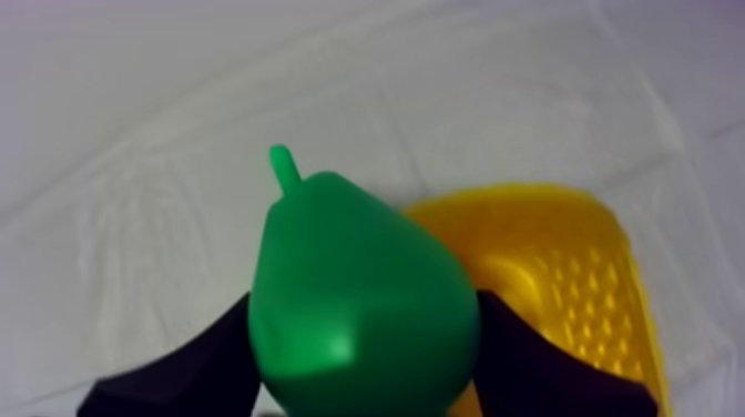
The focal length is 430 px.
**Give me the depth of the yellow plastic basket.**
Approx. 25.2 cm

